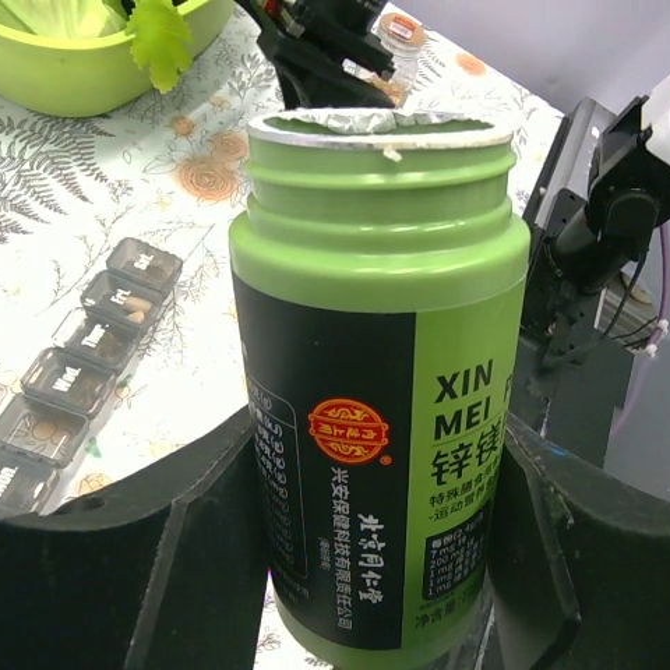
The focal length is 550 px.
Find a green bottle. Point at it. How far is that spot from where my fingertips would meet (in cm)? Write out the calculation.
Where the fingertips would meet: pixel (379, 406), depth ~ 14.9 cm
Green bottle: pixel (381, 243), depth ~ 7.1 cm
Ahead = object depth - fingertip depth = 7.1 - 14.9 = -7.8 cm
Right of the fingertips ~ 0.1 cm
Down from the fingertips ~ -3.0 cm
Total distance = sqrt(ahead**2 + right**2 + down**2) = sqrt((-7.8)**2 + 0.1**2 + (-3.0)**2) = 8.4 cm
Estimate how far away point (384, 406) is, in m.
0.08
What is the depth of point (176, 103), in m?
0.44
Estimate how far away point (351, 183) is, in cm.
6.7
